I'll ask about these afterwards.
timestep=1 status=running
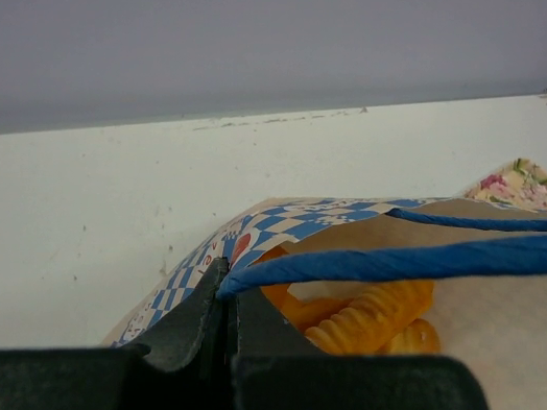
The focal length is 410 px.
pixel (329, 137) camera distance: 24.5 inches.
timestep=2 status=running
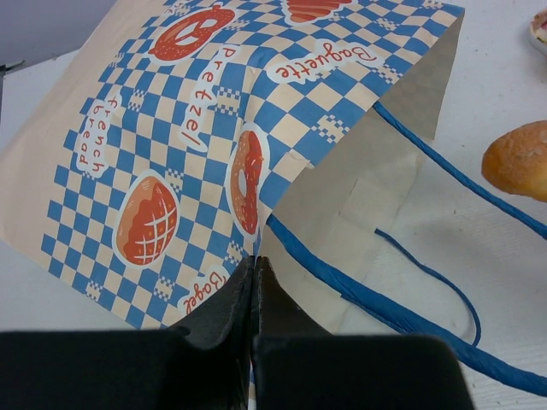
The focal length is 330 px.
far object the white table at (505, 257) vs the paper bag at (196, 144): The white table.
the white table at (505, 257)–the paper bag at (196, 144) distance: 11.6 inches.
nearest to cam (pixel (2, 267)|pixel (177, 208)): Pixel (177, 208).
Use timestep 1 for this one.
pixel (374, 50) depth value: 24.4 inches.
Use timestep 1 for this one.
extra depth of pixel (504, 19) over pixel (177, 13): 6.1 inches.
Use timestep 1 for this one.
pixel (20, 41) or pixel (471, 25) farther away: Pixel (471, 25).
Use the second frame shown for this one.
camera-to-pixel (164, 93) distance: 7.2 inches.
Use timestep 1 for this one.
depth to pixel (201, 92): 23.5 inches.
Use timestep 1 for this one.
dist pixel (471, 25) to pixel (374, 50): 6.2 inches.
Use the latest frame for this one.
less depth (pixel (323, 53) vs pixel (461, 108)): Pixel (323, 53).
